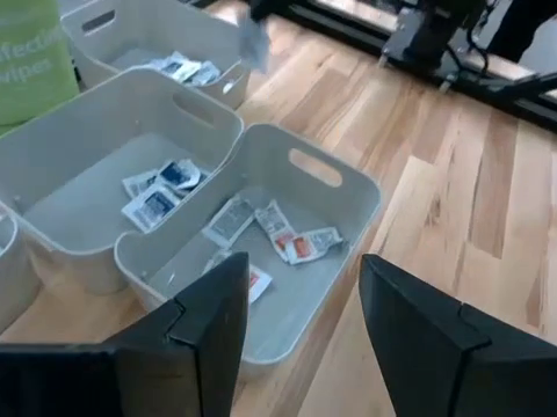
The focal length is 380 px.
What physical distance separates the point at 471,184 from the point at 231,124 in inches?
12.37

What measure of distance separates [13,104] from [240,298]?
305 mm

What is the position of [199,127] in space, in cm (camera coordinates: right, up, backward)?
(-8.3, 8.4, -39.0)

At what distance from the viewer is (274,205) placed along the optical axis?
384 mm

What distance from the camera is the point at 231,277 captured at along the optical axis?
0.09m

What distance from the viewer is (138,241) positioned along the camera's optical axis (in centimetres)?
27.4

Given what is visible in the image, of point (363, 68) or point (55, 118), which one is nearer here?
point (55, 118)

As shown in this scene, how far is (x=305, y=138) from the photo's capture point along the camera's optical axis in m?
0.48

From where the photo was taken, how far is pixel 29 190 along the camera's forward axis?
1.088 ft

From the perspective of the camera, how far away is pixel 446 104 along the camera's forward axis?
0.58 meters

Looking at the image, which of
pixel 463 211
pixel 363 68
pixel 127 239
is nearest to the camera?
pixel 127 239

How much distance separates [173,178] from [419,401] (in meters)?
0.34

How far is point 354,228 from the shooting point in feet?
1.18

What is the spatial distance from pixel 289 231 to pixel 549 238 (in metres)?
0.31

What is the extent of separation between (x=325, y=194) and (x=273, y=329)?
0.14m

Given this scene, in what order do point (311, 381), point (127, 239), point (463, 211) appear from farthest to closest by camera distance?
point (463, 211), point (311, 381), point (127, 239)

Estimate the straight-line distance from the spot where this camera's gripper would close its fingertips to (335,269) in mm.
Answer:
256

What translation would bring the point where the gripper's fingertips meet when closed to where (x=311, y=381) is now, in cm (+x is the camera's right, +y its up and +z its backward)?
(1.8, -11.7, -18.6)

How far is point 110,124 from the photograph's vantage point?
1.242ft

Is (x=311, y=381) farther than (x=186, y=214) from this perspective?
No

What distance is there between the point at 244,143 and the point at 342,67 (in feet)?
1.04

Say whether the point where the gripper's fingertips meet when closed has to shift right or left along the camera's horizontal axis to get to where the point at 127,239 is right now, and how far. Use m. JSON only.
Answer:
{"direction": "left", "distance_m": 0.113}

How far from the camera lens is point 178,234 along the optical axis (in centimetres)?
32.7

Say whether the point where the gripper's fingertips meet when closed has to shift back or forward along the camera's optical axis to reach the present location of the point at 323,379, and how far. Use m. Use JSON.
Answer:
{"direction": "forward", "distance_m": 0.188}

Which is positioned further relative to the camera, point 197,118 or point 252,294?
point 197,118

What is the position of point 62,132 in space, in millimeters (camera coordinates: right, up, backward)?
(-195, 69, -333)

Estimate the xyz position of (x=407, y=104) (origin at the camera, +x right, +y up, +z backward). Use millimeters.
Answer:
(193, 155, -564)
